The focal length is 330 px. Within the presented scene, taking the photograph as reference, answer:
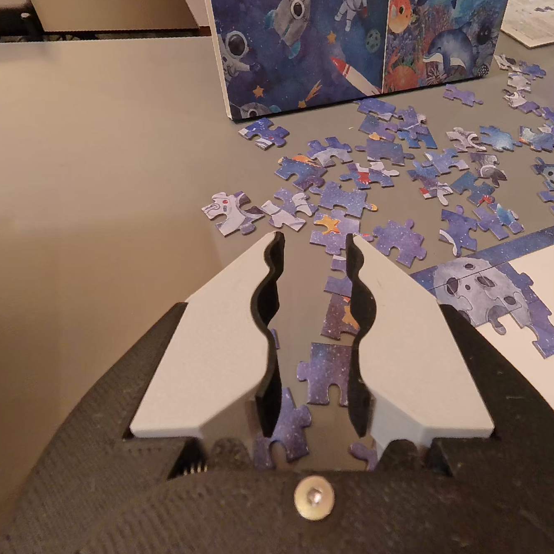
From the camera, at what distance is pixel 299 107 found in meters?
0.28

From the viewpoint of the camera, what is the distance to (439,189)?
24.7 centimetres

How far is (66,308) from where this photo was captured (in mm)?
188

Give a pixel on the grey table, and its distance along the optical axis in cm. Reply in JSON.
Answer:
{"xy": [94, 173], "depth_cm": 23.8}

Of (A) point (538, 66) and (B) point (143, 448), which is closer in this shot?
(B) point (143, 448)

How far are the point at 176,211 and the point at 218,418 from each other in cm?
17.8

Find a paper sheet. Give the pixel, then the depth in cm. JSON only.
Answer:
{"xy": [543, 9], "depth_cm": 47.1}

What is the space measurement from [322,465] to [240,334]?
0.329ft

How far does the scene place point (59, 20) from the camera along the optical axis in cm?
33.8

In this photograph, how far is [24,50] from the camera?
30.7 centimetres

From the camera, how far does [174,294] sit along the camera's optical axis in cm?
19.3

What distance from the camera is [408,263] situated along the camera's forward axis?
208 mm

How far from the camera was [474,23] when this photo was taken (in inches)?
11.89

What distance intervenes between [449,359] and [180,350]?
0.208 ft

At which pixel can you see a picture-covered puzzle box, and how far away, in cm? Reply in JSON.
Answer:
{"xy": [310, 14], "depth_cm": 24.7}

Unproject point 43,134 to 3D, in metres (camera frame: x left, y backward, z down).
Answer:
(0.158, -0.255, -0.099)

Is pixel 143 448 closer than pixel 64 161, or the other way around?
pixel 143 448

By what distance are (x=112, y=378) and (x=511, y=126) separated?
0.39 metres

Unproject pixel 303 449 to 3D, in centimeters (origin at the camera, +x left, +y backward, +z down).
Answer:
(-1.4, -15.3, 7.9)

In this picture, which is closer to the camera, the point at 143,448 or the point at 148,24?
the point at 143,448

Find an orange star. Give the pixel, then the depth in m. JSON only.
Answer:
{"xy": [331, 223], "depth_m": 0.223}
